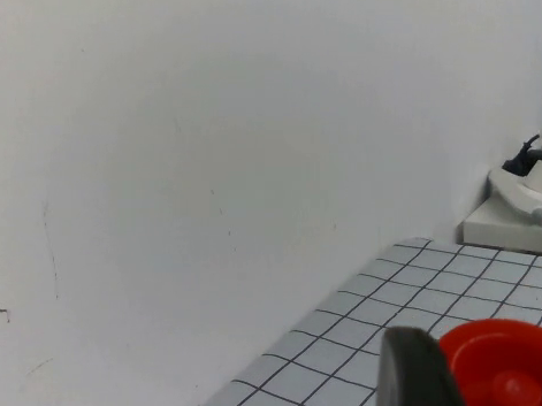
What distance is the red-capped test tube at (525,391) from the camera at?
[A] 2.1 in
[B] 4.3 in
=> B
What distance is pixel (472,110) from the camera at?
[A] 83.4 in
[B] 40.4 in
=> B
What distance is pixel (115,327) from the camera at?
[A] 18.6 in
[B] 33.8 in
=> A
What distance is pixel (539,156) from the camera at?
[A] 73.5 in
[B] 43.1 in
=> B
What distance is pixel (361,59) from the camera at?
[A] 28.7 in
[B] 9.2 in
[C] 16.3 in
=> A
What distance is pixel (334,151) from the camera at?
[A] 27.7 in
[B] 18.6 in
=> A
